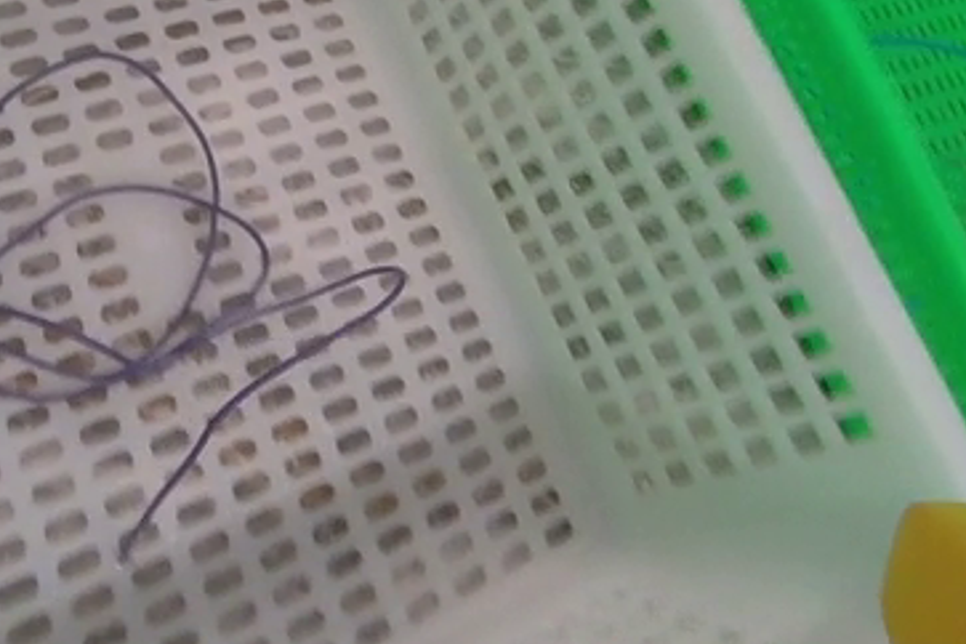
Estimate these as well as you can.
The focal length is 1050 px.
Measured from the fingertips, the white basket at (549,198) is 219 mm away.
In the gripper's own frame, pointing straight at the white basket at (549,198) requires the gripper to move down.
